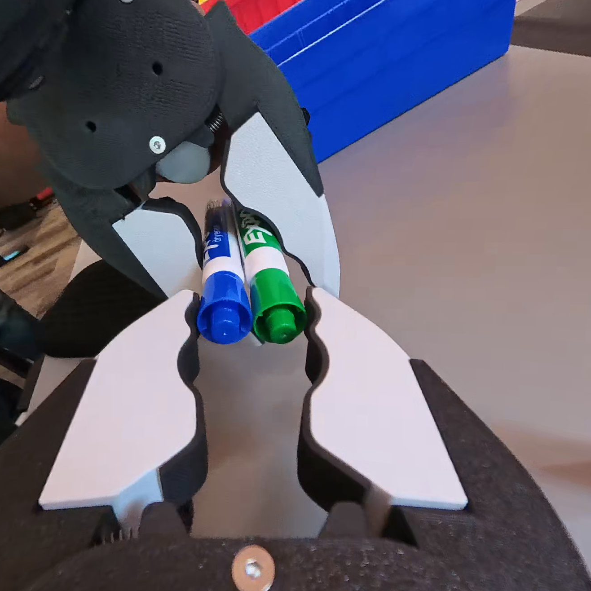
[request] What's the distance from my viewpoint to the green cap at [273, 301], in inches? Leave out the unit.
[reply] 4.6
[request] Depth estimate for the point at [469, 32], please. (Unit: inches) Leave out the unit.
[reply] 14.6
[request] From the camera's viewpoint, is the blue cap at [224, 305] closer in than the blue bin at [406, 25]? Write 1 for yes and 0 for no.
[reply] 1
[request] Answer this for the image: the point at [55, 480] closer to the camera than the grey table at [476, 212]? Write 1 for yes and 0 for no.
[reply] 1
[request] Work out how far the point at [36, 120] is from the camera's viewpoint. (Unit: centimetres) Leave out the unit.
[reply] 11.8
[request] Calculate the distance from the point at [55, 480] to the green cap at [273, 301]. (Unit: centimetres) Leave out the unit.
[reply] 7.5
